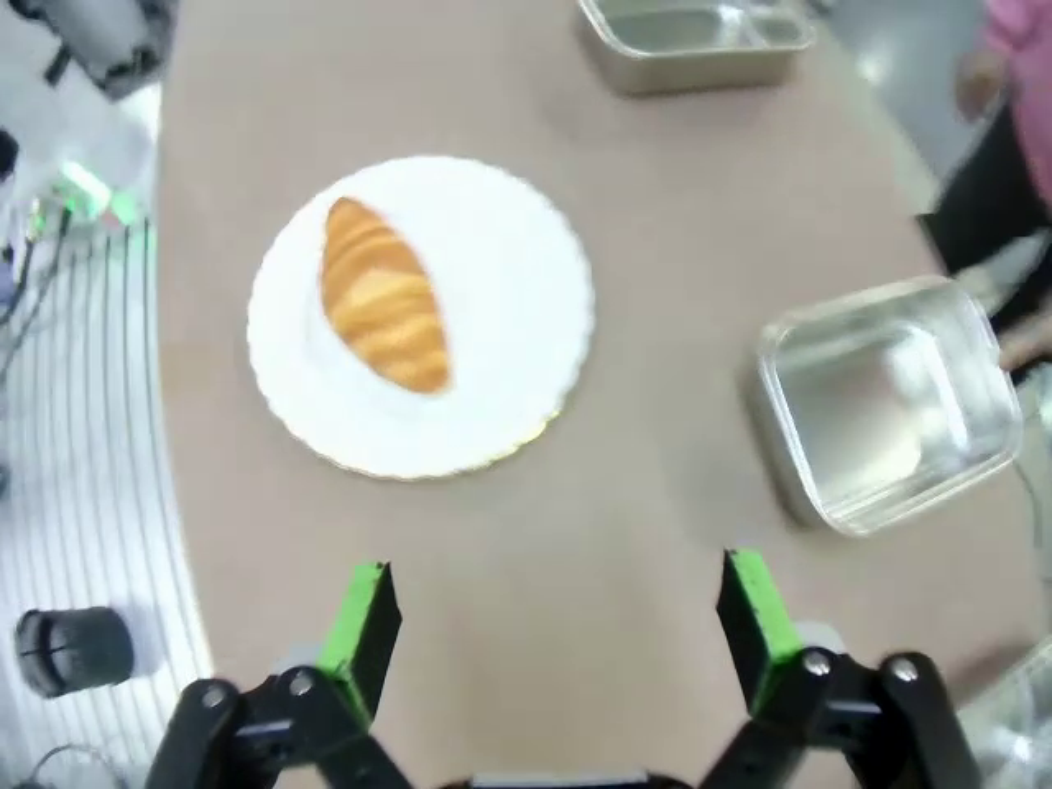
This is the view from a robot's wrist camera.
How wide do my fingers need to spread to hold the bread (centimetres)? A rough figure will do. 6
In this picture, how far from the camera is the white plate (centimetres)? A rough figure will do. 38
